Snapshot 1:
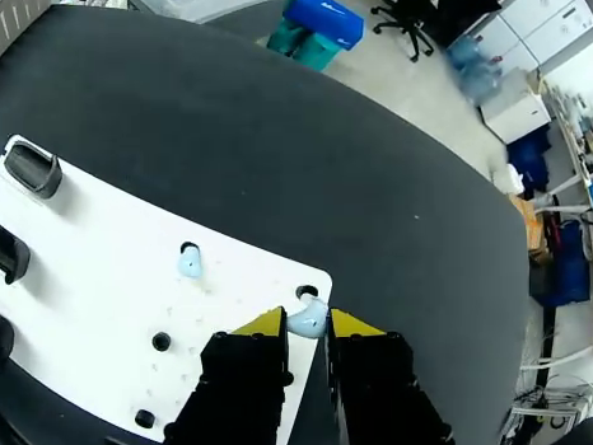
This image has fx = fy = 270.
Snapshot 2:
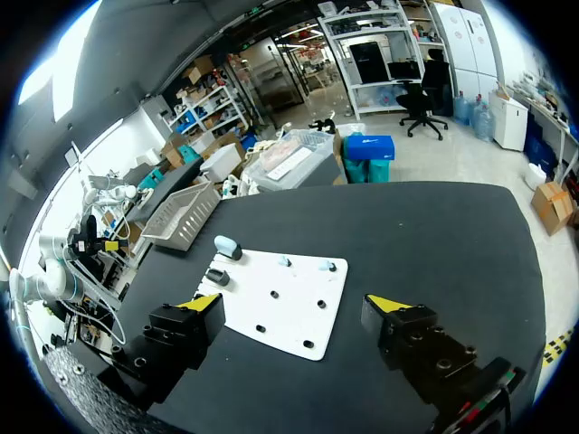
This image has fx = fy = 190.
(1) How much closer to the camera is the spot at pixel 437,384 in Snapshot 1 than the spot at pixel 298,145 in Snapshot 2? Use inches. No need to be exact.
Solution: 28
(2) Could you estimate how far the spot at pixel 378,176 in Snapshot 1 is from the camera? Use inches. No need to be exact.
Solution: 10
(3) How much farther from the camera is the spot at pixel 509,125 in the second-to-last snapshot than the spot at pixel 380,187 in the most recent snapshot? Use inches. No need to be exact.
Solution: 54
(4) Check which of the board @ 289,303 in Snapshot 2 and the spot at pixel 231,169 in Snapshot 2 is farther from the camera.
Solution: spot at pixel 231,169 in Snapshot 2
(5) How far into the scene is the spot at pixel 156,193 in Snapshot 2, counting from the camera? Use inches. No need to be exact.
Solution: 54
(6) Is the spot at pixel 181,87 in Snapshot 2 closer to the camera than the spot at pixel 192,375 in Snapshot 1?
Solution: Nope.
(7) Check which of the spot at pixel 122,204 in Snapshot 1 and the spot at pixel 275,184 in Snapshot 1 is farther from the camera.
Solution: spot at pixel 275,184 in Snapshot 1
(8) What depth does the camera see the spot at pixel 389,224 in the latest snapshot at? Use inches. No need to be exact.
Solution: 12
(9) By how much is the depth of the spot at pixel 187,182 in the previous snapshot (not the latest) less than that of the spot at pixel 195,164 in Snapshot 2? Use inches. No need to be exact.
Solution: 48
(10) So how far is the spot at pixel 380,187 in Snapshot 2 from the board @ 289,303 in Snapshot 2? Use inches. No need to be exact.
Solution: 12
